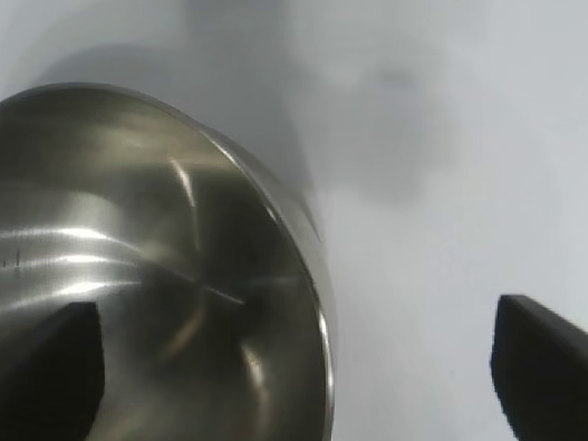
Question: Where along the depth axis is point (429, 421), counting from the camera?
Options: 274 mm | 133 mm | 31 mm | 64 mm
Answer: 274 mm

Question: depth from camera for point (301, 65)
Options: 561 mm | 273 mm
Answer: 273 mm

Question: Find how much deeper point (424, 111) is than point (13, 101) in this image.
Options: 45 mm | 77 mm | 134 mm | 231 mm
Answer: 45 mm

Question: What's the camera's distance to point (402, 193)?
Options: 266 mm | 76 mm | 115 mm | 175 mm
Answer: 266 mm

